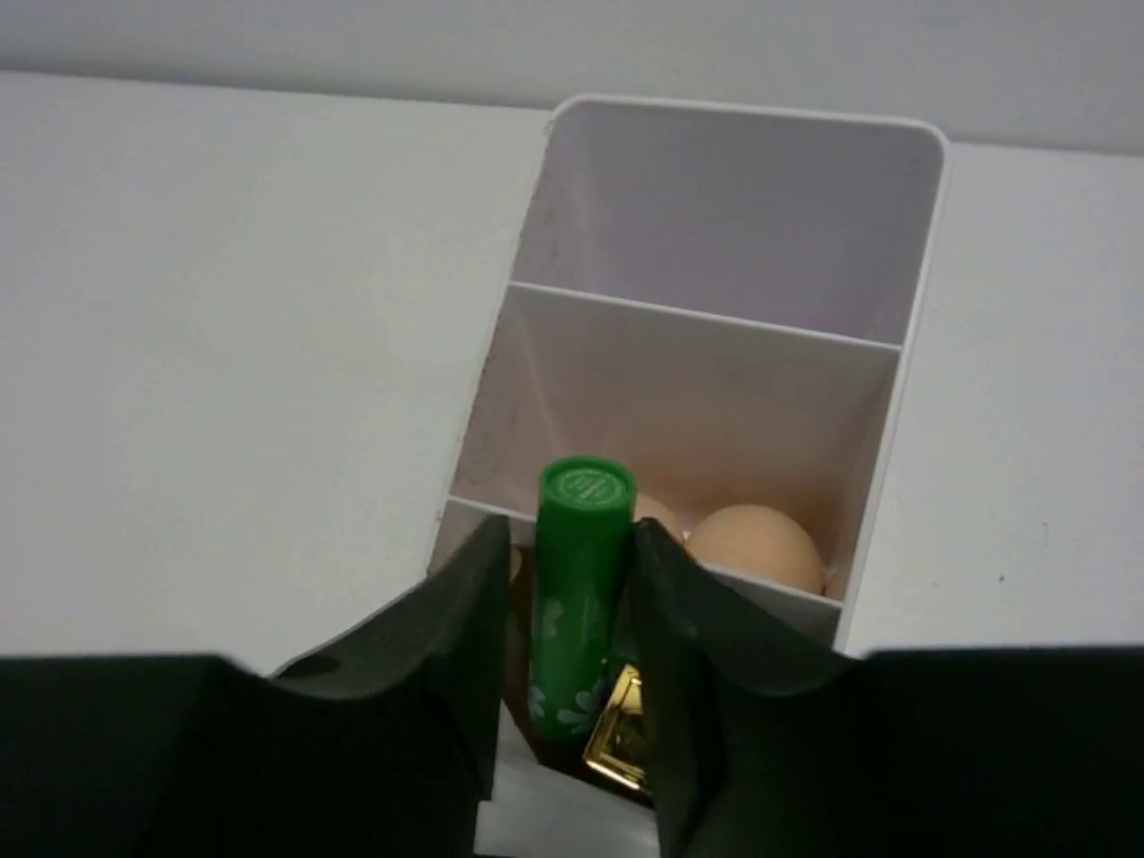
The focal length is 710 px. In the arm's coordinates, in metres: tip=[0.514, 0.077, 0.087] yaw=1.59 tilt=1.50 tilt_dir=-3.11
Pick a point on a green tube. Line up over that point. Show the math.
Green tube: pixel (585, 490)
Spot straight below the gripper: (571, 539)
Offset right in the picture ≈ 0.006 m
Offset up in the picture ≈ -0.003 m
Picture right, in the arm's axes = (cos(yaw), sin(yaw)) = (cos(1.59), sin(1.59)) = (-0.019, 1.000)
Picture up, in the arm's axes = (-sin(yaw), cos(yaw)) = (-1.000, -0.019)
Move = offset right · picture right + offset up · picture up = 0.006 · (-0.019, 1.000) + (-0.003) · (-1.000, -0.019) = (0.003, 0.006) m
New position = tip + move = (0.514, 0.077) + (0.003, 0.006) = (0.517, 0.083) m
Distance to move = √(0.003² + 0.006²) = 0.007 m
Lined up before moving (within 0.02 m)? 0.007 < 0.02, so yes
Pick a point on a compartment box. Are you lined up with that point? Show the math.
Compartment box: pixel (705, 326)
Spot straight below the gripper: (571, 539)
Offset right in the picture ≈ 0.033 m
Offset up in the picture ≈ 0.044 m
Picture right, in the arm's axes = (cos(yaw), sin(yaw)) = (cos(1.59), sin(1.59)) = (-0.019, 1.000)
Picture up, in the arm's axes = (-sin(yaw), cos(yaw)) = (-1.000, -0.019)
Move = offset right · picture right + offset up · picture up = 0.033 · (-0.019, 1.000) + 0.044 · (-1.000, -0.019) = (-0.045, 0.032) m
New position = tip + move = (0.514, 0.077) + (-0.045, 0.032) = (0.469, 0.109) m
Distance to move = √((-0.045)² + 0.032²) = 0.055 m
Lined up (within 0.02 m)? 0.055 ≥ 0.02, so no
